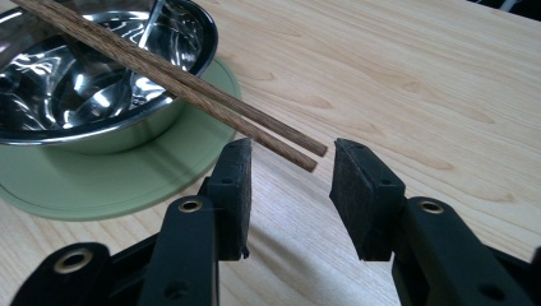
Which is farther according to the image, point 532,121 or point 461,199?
point 532,121

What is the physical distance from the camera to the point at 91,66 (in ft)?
0.59

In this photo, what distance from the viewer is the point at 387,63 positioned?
22.7 centimetres

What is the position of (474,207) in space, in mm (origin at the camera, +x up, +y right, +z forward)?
(-30, 112, 151)

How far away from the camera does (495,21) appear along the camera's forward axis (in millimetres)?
270

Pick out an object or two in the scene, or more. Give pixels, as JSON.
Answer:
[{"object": "chopsticks", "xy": [268, 134]}]

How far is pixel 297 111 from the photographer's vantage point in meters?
0.19

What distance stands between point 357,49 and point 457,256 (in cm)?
21.8

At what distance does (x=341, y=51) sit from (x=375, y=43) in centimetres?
3.5

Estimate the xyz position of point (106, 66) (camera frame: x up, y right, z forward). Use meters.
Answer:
(0.057, -0.108, 0.182)

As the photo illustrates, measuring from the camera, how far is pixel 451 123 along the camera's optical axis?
18.8 cm

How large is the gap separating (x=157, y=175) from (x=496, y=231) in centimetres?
18.3

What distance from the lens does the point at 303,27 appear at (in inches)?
10.11

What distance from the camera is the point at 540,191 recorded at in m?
0.16

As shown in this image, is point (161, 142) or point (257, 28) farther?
point (257, 28)

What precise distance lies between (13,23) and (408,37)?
292 mm

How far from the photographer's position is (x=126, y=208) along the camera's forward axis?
14.2 cm
